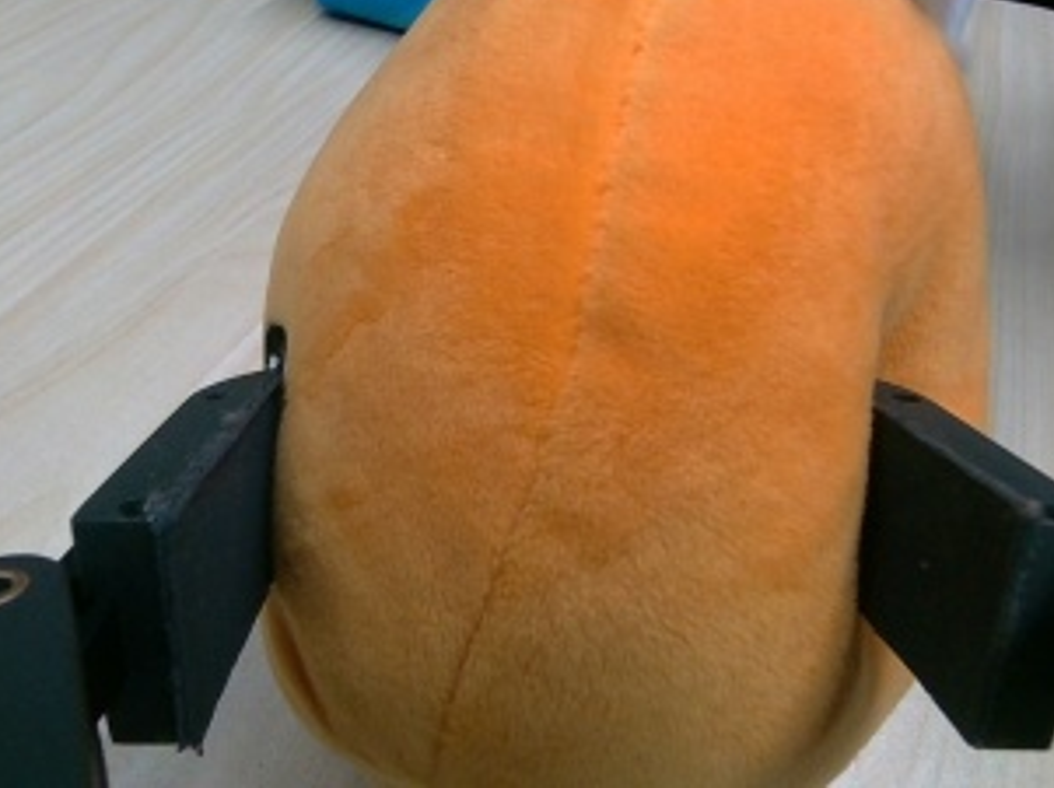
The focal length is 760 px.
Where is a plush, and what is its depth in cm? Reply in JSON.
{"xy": [614, 383], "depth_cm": 6.7}
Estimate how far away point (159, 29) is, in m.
0.305
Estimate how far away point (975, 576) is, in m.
0.068
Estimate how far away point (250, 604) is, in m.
0.080
